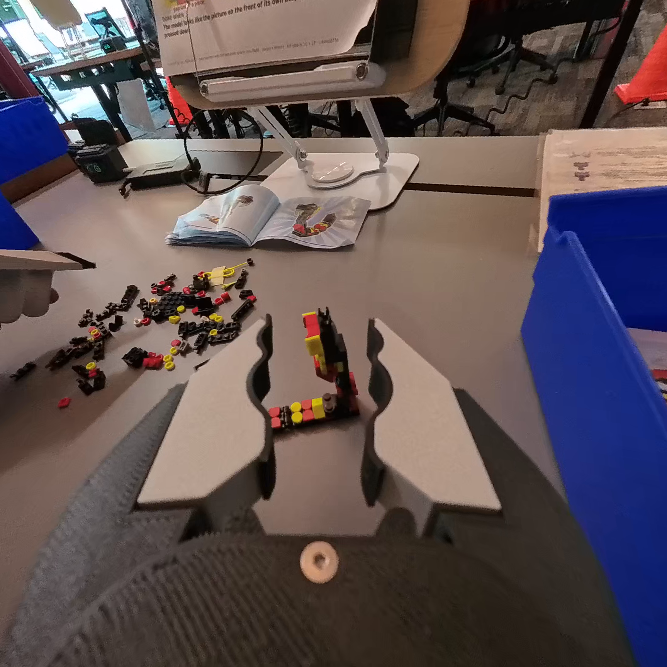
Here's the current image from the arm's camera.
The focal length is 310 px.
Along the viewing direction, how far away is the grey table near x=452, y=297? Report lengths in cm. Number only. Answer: 28.6
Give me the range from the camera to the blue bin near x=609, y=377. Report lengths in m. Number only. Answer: 0.126
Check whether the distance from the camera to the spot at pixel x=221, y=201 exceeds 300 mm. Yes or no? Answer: yes
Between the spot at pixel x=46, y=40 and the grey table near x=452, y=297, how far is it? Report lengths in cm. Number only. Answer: 655.9
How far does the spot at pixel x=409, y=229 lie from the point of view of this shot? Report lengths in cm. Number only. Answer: 36.9
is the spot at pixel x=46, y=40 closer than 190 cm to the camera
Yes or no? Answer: no
